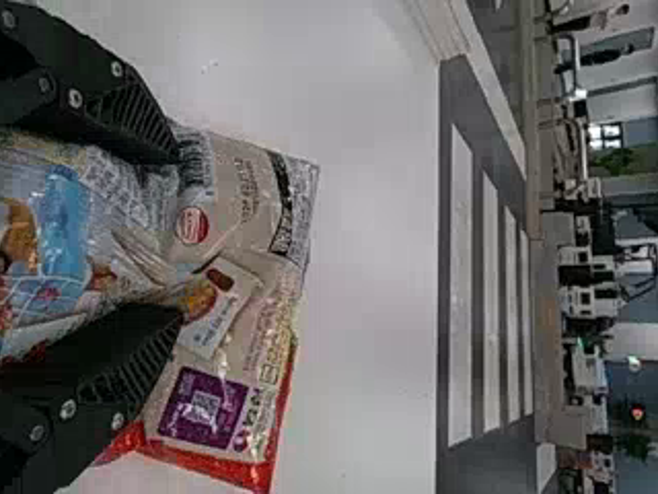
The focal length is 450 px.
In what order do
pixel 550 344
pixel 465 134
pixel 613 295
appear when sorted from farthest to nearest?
pixel 613 295
pixel 550 344
pixel 465 134

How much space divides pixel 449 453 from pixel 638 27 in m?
12.38

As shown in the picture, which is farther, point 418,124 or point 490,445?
point 490,445

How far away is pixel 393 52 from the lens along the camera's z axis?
47.9 centimetres

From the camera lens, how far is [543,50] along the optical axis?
7.47 m

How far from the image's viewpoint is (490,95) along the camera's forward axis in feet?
14.99

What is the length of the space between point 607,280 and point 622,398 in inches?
205.13

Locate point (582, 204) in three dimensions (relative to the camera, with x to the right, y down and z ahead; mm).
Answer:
(4517, -753, 7962)

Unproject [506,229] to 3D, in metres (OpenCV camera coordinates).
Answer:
(1.918, -0.190, 4.839)

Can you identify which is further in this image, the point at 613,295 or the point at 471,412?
the point at 613,295

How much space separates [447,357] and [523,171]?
13.701 feet

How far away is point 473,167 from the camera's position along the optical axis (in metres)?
3.78

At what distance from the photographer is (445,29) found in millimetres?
559

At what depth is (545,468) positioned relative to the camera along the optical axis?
626.0 centimetres

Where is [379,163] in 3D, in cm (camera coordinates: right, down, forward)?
(4.8, -8.1, 43.2)

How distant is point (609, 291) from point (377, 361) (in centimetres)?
987.6

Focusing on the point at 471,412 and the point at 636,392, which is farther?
the point at 636,392

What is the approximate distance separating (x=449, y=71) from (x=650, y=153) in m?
11.80

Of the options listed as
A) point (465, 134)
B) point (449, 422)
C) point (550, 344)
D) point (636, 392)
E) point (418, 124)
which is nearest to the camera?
point (418, 124)

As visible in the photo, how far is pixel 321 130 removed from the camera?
0.34 m

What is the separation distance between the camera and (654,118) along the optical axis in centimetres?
1198.2

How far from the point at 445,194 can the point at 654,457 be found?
12385 mm

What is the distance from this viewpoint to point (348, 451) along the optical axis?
34.5 cm
